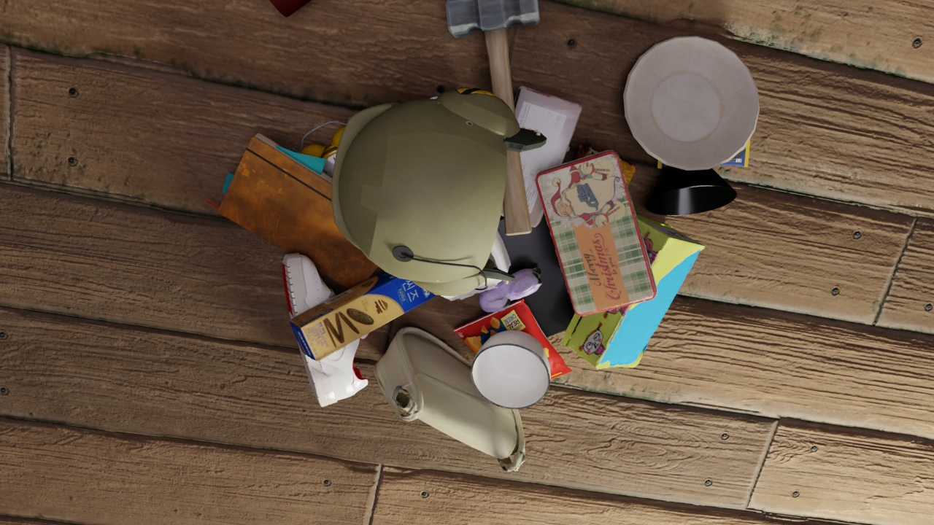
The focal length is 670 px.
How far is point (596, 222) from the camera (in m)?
0.866
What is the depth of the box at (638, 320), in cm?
98.4
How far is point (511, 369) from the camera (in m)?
0.951
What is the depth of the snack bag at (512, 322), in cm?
103.6
